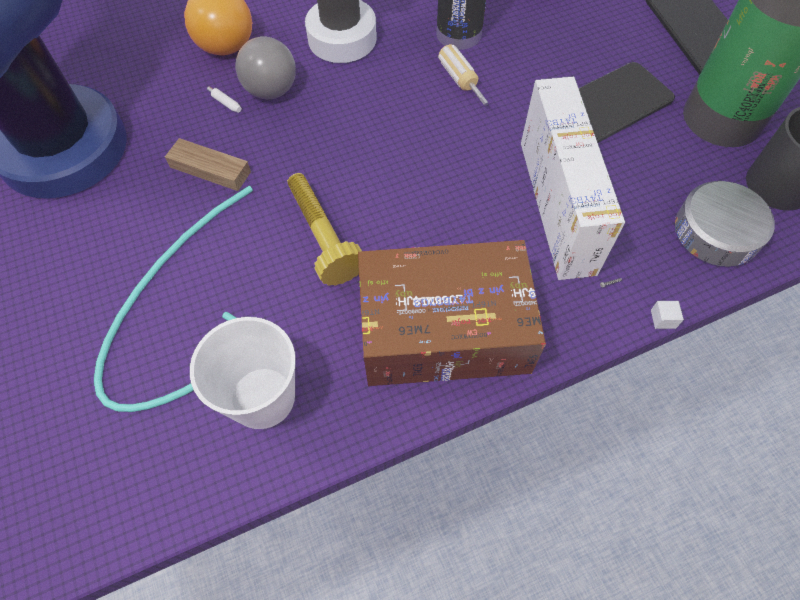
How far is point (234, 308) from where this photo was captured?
2.002 feet

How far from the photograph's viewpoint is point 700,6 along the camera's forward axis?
2.622ft

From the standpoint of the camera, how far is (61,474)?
536 millimetres

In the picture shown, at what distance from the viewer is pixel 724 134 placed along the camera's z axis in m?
0.687

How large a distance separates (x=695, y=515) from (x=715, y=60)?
3.543 ft

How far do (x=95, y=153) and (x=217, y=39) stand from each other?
0.196 m

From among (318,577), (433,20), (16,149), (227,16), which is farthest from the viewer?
(318,577)

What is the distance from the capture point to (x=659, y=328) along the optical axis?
0.595 meters

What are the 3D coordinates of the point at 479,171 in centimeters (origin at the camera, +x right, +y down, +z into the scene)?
(8.6, -13.9, 68.7)

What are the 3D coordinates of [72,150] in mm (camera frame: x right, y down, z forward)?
(-341, -156, 661)

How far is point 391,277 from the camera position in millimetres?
547

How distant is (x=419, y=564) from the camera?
52.97 inches

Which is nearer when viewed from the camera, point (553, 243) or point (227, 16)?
point (553, 243)

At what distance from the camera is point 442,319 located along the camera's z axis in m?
0.528

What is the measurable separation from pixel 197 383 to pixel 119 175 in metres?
0.315

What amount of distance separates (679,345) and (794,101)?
94.6 cm

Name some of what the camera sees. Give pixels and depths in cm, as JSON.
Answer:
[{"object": "bolt", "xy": [335, 253], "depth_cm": 58.3}, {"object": "plug", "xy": [224, 99], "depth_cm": 72.8}]

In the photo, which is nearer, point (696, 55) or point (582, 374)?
point (582, 374)
